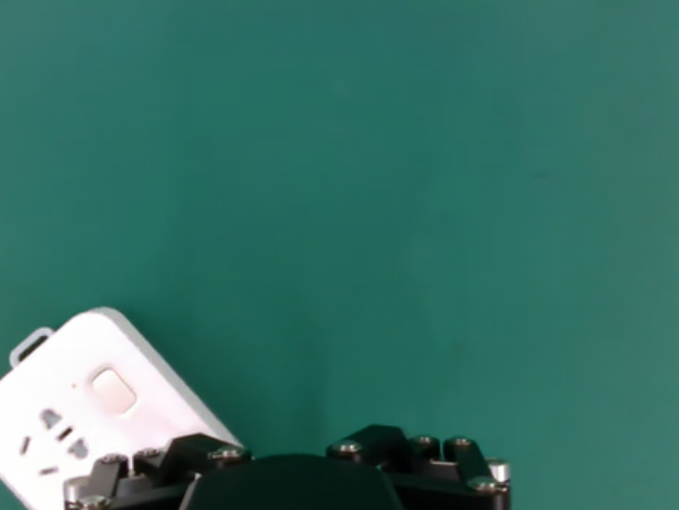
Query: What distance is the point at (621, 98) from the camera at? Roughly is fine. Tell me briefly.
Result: About 324 mm.
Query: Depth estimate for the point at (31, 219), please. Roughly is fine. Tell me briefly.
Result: That's 289 mm.
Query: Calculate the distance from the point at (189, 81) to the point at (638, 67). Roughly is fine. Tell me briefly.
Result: Roughly 208 mm in a straight line.
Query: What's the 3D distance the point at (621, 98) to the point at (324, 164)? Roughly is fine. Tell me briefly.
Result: Roughly 142 mm.
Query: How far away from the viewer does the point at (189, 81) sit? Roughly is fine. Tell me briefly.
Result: The point at (189, 81) sits about 299 mm away.
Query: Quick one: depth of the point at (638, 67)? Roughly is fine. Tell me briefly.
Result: Depth: 325 mm.
